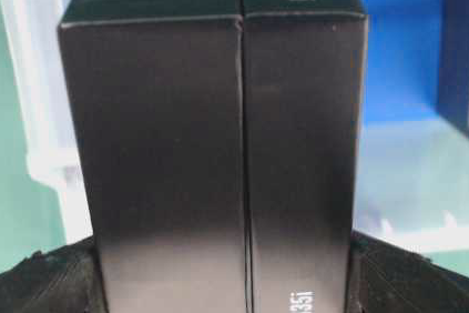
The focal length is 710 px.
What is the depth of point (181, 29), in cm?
11.5
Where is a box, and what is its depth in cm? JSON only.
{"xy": [304, 11], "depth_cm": 11.6}
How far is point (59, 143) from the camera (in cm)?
29.2
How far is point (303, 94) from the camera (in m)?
0.122
